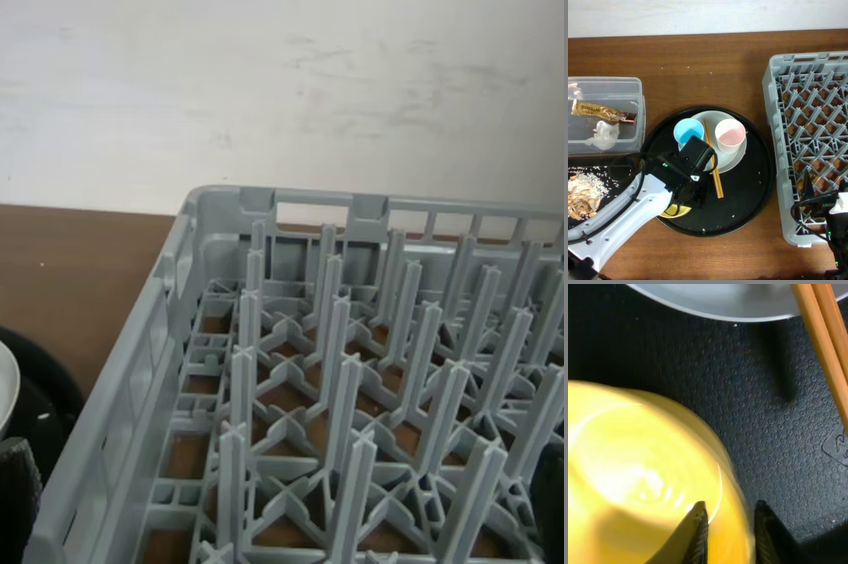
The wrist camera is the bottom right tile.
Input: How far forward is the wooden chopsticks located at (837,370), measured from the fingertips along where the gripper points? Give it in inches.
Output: 1.4
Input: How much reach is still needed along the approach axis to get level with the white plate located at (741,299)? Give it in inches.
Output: 2.6
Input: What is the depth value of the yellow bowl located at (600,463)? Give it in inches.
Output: 5.0
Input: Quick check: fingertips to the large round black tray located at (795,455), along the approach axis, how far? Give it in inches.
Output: 2.3
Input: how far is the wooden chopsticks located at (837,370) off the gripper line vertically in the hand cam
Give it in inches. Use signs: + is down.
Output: -1.8
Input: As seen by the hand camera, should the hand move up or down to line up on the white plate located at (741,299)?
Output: up
